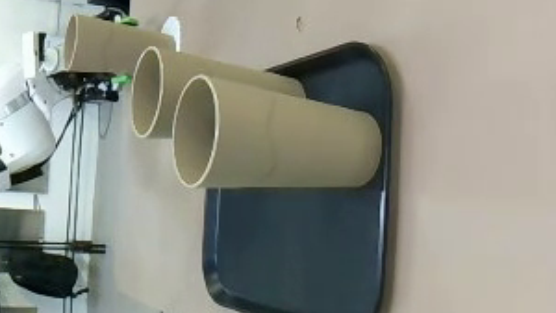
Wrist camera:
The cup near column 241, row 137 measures 2.9 in across.
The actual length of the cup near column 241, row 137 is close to 6.8 in.
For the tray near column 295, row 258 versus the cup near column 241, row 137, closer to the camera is the cup.
